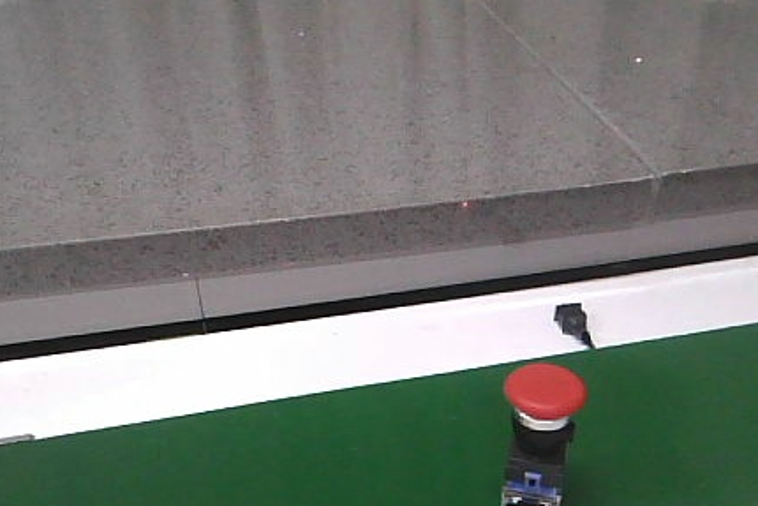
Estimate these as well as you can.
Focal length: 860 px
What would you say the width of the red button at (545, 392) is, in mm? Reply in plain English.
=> The width of the red button at (545, 392) is 39 mm.
